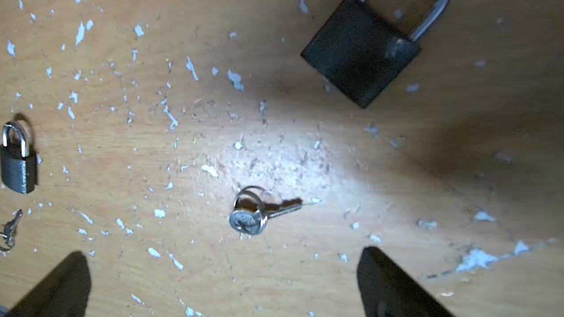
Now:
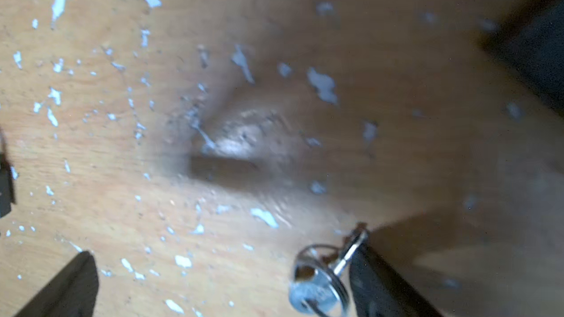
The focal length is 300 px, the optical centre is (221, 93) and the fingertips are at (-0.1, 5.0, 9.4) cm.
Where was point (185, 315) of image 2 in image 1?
[162, 258]
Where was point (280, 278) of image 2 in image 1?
[222, 215]
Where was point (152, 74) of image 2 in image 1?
[139, 78]
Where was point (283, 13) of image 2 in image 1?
[212, 38]
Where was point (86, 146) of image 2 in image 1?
[94, 132]
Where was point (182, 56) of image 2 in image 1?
[157, 66]
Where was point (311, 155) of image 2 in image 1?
[233, 124]
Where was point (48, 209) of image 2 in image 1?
[63, 185]
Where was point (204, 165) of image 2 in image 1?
[171, 137]
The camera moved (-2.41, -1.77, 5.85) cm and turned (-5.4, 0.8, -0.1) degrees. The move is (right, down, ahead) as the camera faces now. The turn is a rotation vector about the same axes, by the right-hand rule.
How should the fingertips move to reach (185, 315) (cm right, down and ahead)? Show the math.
Match in image 1: (162, 258)
Lens distortion: small
With the camera's turn undone = (162, 258) rotated by (5.4, -0.8, 0.1) degrees = (160, 223)
Parallax in y = 223 - 315 = -92 px
Pixels from centre = 223 - 93 = 130 px
Depth = (focal length * move down - pixels from centre * move ahead) / parallax = (300 * (-1.77) - 130 * 5.85) / (-92) = (-531 - 760.5) / (-92) = -1291.5 / (-92) = 14.0 cm
Right of the camera: about -1.7 cm
Down from the camera: about 9.7 cm
From the fingertips = (right, down, depth) - fingertips = (-1.7, 9.7, 14.0) - (-0.1, 5.0, 9.4) = (-1.6, 4.7, 4.6) cm
Would the fingertips close on that exact spot? no
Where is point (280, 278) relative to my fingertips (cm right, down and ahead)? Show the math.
Match in image 1: (222, 215)
Lens distortion: small
With the camera's turn undone = (222, 215) rotated by (5.4, -0.8, 0.1) degrees = (218, 183)
Parallax in y = 183 - 278 = -95 px
Pixels from centre = 183 - 93 = 90 px
Depth = (focal length * move down - pixels from centre * move ahead) / parallax = (300 * (-1.77) - 90 * 5.85) / (-95) = (-531 - 526.5) / (-95) = -1057.5 / (-95) = 11.1 cm
Right of the camera: about 2.2 cm
Down from the camera: about 6.4 cm
From the fingertips = (right, down, depth) - fingertips = (2.2, 6.4, 11.1) - (-0.1, 5.0, 9.4) = (2.3, 1.4, 1.7) cm
Would the fingertips close on that exact spot? no
